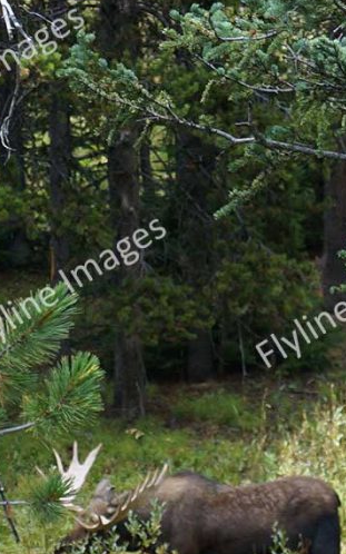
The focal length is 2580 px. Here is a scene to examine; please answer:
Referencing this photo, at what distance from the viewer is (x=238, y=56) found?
1200 centimetres

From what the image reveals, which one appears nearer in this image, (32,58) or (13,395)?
(13,395)

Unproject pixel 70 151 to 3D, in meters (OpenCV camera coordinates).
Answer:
(-1.29, -1.58, 32.66)

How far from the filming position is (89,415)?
341 inches

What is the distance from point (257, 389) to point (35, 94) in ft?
19.0

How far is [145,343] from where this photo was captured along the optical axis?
32.7 meters

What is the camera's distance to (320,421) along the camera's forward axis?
1236 inches

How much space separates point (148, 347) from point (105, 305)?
15.4 feet

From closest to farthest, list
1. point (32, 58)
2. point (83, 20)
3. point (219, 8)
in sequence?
point (219, 8) → point (32, 58) → point (83, 20)

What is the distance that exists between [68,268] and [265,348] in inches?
160

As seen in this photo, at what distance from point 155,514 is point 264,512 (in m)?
1.46

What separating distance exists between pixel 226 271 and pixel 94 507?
1032cm

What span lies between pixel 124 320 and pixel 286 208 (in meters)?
3.92

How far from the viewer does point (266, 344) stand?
117 feet

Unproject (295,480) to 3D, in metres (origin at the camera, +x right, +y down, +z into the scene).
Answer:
(1.06, 1.76, 22.29)

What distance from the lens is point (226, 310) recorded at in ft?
111

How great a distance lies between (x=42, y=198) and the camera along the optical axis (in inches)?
1229

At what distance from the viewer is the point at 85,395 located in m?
8.32

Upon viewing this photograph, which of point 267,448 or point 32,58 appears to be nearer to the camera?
point 32,58

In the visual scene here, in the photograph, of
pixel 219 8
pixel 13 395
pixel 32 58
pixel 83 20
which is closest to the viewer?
pixel 13 395

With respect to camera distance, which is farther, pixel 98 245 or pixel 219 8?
pixel 98 245

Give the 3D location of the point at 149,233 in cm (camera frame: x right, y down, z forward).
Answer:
(-30, -57, 3351)

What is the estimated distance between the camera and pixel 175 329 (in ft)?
105
